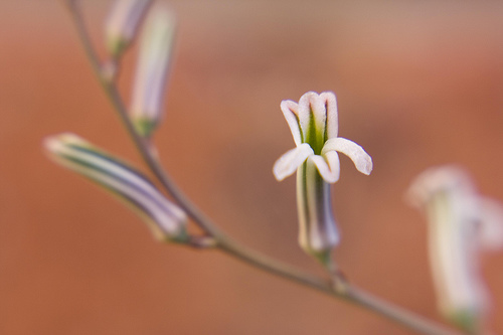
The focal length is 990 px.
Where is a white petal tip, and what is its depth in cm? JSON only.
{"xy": [291, 161], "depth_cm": 7.6}
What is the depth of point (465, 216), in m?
0.124
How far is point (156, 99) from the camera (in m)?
0.106
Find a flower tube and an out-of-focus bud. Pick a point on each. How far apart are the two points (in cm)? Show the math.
Flower tube: pixel (317, 168), depth ≈ 8.2 cm
Out-of-focus bud: pixel (120, 184), depth ≈ 9.7 cm
Difference in the image plane ≈ 1.8 cm
Depth difference = 9.7 − 8.2 = 1.5 cm
Straight-line distance = √(difference in the image plane² + depth difference²) = √(1.8² + 1.5²) = 2.3 cm
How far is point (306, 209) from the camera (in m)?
0.089
